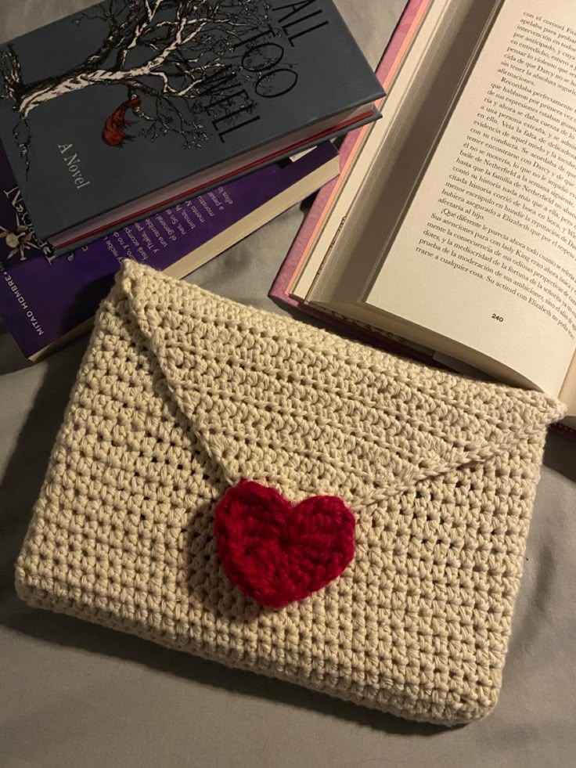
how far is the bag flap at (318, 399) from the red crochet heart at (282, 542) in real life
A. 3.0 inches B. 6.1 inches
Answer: A
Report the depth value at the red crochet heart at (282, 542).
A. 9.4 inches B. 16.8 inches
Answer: B
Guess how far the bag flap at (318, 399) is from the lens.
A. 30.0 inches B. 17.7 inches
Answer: B
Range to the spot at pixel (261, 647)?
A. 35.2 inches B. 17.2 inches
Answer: B
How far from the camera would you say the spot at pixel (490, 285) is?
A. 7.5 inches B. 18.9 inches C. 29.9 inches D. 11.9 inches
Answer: B
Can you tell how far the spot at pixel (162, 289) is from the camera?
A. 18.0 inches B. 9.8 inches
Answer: A
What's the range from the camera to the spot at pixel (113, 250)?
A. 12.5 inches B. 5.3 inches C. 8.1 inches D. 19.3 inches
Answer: D
